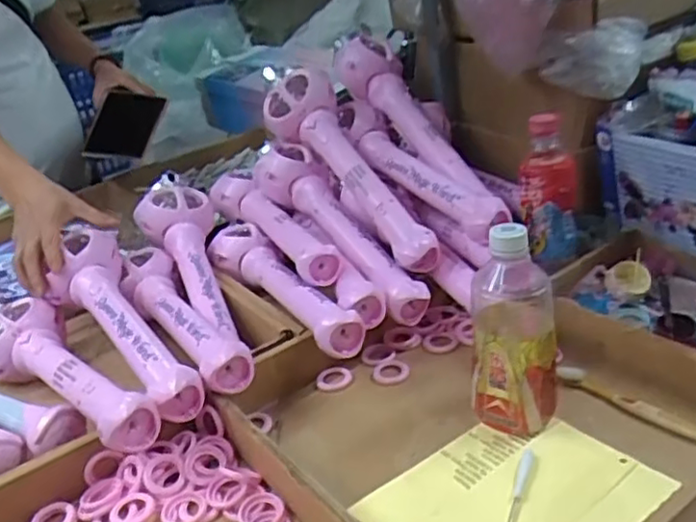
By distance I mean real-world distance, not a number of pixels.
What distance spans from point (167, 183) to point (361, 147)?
0.870 feet

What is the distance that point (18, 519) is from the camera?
558 millimetres

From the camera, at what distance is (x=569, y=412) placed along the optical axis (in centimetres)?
60.1

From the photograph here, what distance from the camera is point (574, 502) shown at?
0.513 meters

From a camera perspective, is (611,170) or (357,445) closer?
(357,445)

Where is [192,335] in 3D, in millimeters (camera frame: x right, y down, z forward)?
(-156, 75, 655)

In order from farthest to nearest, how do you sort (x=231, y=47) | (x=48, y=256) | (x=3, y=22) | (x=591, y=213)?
(x=231, y=47) → (x=3, y=22) → (x=591, y=213) → (x=48, y=256)

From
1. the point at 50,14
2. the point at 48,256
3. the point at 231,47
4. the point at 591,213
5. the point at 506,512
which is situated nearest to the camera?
the point at 506,512

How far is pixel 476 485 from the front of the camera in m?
0.535

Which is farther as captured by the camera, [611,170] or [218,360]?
[611,170]

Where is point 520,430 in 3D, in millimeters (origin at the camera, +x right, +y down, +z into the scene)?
(149, 147, 574)

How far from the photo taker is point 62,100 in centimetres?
118.8

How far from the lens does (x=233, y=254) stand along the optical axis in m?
0.845

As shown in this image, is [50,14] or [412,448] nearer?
[412,448]

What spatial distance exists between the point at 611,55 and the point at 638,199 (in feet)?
0.561

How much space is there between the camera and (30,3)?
115.8 cm

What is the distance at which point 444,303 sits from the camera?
763 millimetres

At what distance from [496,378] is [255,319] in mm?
285

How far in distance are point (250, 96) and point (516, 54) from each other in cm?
68.2

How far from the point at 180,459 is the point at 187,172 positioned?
0.808 metres

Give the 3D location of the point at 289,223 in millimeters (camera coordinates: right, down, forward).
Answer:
(-72, -45, 798)

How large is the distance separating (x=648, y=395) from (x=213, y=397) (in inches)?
15.80

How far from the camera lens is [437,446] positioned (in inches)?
22.98
